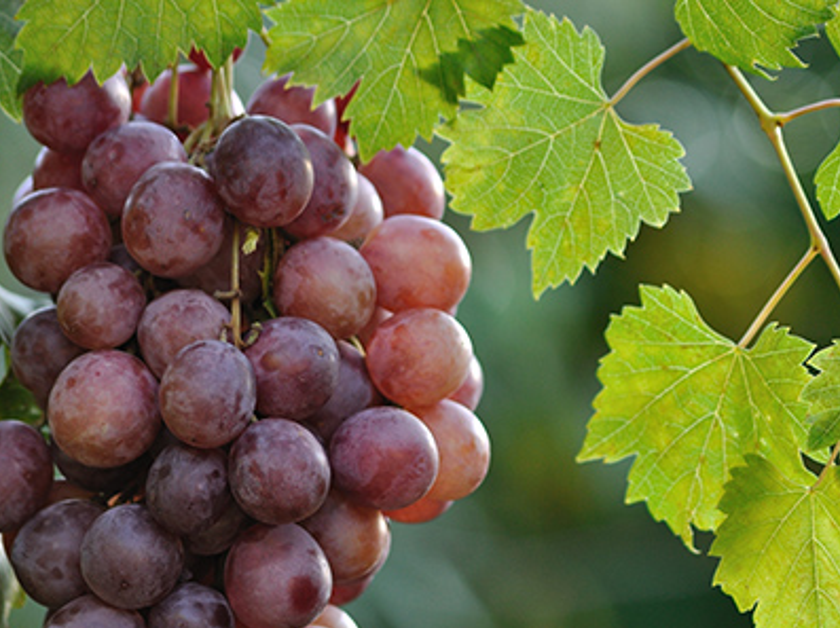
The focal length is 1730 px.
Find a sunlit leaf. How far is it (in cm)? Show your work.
Position in the image: (559, 157)
Edge pixels: (515, 49), (618, 254)
Apparent span = √((618 - 515)² + (254 - 49)²) = 229 px
Actual span ≈ 5.0 cm
Distance = focal length · actual span / apparent span = 1730 · 5.0 / 229 = 37.8 cm
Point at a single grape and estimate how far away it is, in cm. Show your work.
Position in the image: (104, 409)
Edge pixels: (79, 483), (119, 352)
Apparent span = √((119 - 79)² + (483 - 352)²) = 137 px
Actual span ≈ 2.8 cm
Distance = focal length · actual span / apparent span = 1730 · 2.8 / 137 = 35.4 cm
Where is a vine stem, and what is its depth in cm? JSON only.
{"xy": [807, 206], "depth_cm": 36.4}
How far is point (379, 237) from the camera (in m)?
0.39
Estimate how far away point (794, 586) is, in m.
0.37
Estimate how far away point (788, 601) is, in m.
0.37
